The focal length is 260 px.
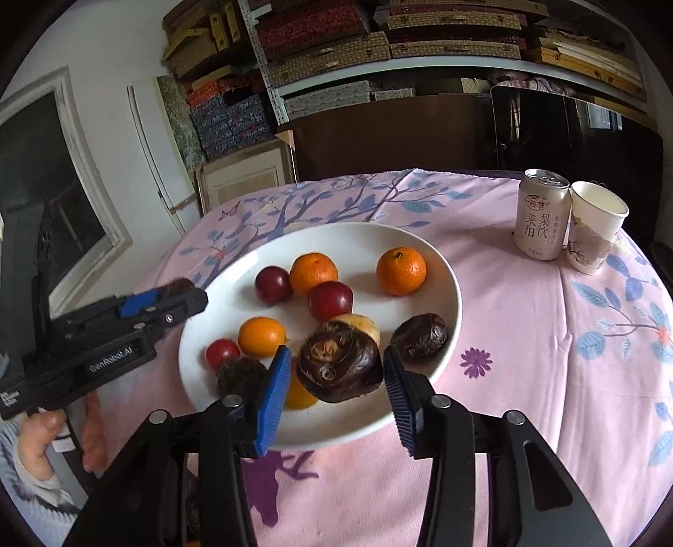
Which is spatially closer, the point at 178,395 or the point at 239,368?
the point at 239,368

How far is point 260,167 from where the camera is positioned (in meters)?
1.11

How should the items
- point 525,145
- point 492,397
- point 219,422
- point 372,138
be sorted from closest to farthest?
1. point 219,422
2. point 492,397
3. point 525,145
4. point 372,138

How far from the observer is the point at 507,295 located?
206 millimetres

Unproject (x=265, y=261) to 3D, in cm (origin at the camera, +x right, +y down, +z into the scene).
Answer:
(-9.0, -3.1, 30.8)

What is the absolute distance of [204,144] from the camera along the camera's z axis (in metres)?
1.25

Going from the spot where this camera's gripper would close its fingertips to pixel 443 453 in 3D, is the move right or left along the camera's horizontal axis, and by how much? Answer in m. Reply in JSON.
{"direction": "right", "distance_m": 0.025}

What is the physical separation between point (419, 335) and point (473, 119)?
0.99 metres

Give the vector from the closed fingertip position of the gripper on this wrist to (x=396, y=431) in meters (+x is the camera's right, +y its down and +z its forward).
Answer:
(0.038, 0.059, 0.022)

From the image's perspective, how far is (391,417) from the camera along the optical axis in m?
0.13

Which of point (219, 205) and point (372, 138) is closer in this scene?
point (372, 138)

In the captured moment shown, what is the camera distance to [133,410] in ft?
0.65

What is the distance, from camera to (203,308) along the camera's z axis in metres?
0.17

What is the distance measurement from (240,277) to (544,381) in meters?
0.32

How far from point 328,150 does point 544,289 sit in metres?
1.05

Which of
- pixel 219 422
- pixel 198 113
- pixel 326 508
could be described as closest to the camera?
pixel 219 422

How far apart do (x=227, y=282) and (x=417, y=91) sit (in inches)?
43.37

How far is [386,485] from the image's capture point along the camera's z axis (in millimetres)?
124

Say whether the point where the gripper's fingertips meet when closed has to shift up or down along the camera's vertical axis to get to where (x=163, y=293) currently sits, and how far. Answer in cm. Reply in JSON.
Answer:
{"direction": "up", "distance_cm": 3.1}

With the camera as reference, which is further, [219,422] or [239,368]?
[239,368]

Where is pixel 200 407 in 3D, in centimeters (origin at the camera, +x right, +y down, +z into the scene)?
(-9.9, 8.7, 15.3)

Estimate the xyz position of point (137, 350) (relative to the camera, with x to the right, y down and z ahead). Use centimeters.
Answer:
(-10.4, 3.3, 10.1)

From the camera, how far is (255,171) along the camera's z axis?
1.13 m

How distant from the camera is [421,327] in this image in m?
0.16

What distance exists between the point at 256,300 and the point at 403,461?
218 mm

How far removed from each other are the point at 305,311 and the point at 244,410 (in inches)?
7.01

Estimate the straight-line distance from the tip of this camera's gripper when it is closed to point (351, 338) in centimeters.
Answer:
1.8
